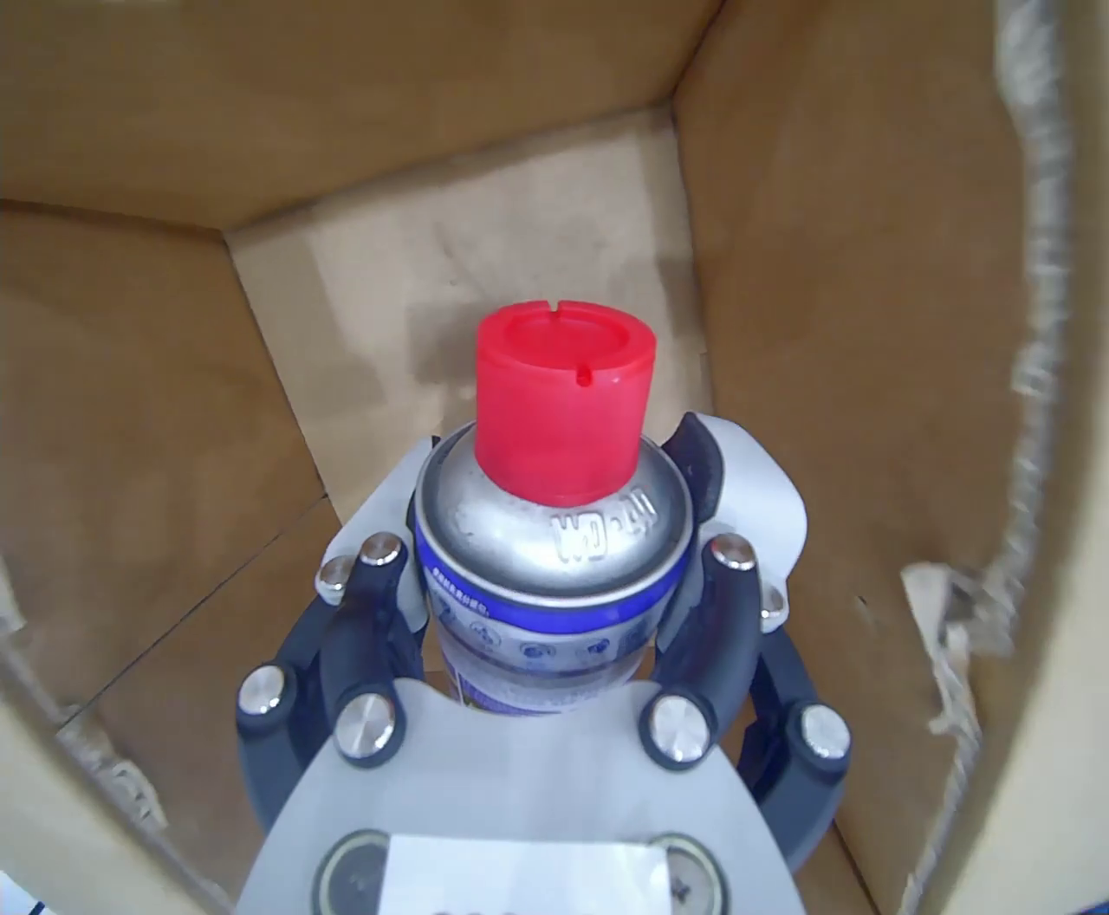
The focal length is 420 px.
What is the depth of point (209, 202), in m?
0.152
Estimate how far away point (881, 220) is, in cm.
7.8
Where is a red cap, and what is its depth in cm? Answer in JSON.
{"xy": [560, 400], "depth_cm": 6.4}
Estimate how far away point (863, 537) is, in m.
0.111
